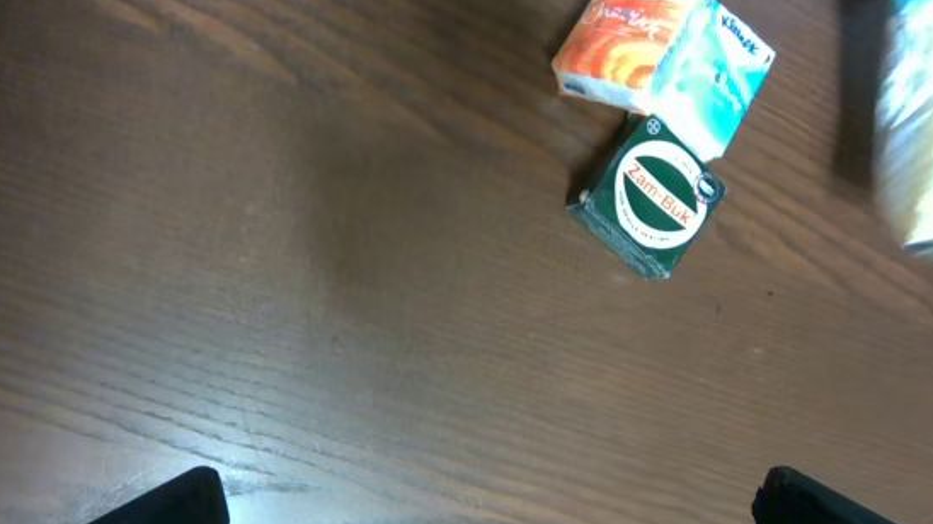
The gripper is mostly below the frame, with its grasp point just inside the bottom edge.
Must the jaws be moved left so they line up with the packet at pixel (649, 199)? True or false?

False

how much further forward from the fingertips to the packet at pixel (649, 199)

Approximately 20.9 centimetres

